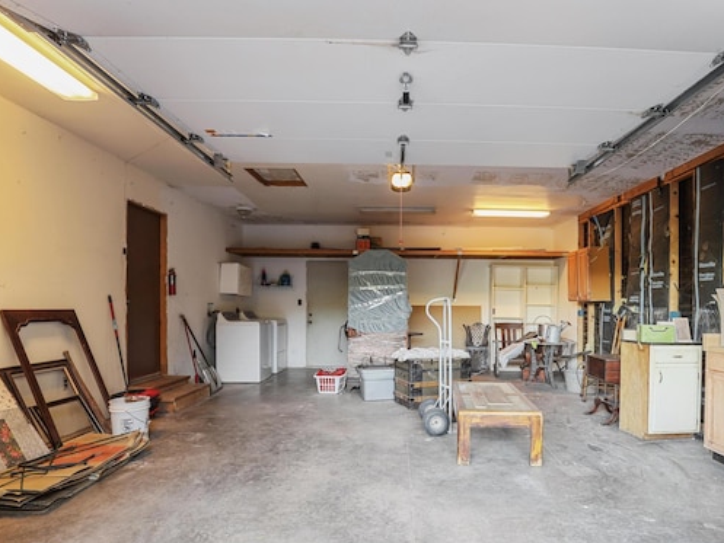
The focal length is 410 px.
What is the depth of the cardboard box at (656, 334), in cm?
406.6
